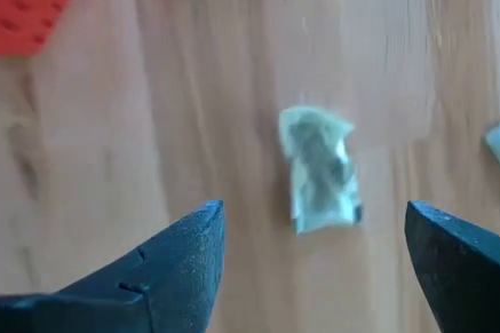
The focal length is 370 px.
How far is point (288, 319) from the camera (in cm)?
17.4
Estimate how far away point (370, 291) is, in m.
0.180
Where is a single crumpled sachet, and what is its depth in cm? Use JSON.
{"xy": [319, 183], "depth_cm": 16.8}
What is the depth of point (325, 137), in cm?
16.8
